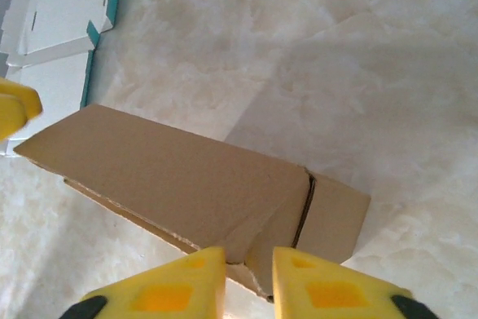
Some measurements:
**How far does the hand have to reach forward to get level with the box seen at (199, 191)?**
36 millimetres

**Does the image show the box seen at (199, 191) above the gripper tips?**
yes

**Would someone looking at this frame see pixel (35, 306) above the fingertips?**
no

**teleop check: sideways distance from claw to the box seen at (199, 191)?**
19 millimetres left

